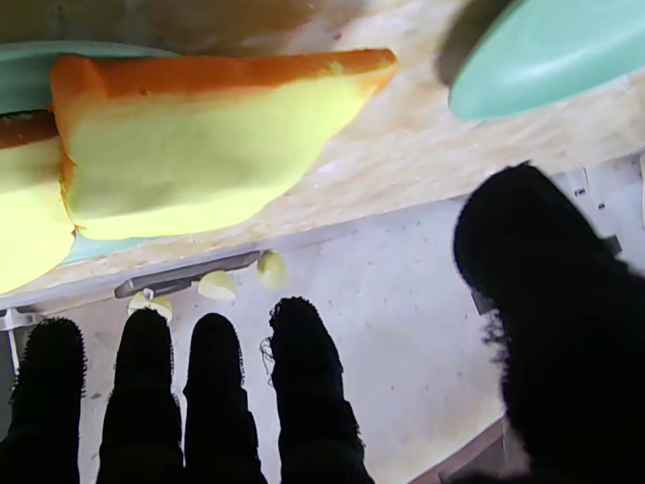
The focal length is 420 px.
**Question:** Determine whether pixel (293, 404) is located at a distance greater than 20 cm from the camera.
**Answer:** No

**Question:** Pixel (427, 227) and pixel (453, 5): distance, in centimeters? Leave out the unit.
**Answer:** 52.5

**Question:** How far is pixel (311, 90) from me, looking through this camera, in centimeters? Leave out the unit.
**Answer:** 13.0

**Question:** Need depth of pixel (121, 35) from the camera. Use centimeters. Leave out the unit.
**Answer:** 12.0

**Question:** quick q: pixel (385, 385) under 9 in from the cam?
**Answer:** No

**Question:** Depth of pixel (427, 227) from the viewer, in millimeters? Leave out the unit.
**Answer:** 688

